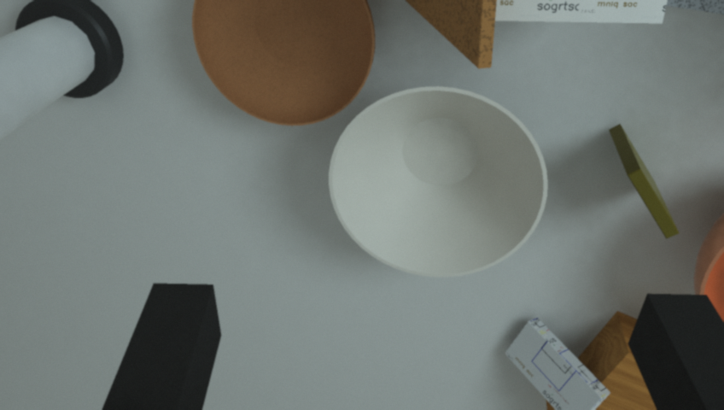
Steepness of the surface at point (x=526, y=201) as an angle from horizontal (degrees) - 54 deg
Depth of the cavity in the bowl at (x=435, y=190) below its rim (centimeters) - 6.7 centimetres
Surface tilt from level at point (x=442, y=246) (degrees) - 53 deg
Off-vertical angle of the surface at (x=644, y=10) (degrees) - 90 deg
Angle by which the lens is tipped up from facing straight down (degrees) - 32 deg
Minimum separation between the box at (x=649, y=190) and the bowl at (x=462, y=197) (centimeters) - 5.5 centimetres
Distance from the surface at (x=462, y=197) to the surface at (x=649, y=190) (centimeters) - 15.8 centimetres
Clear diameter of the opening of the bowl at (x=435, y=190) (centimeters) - 16.7 centimetres
